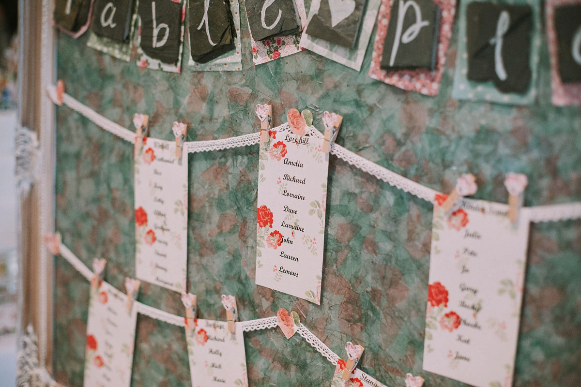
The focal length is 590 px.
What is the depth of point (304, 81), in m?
0.491
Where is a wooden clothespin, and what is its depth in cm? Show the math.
Location: (515, 193)
Endpoints: (513, 223), (516, 173)
Apparent span = sqrt((516 - 513)^2 + (223 - 173)^2) = 50 px
Actual span ≈ 3.4 cm
Distance from the camera = focal length * actual span / apparent span = 590 * 3.4 / 50 = 40.1 cm
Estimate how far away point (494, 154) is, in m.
0.418
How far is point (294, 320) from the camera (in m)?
0.524
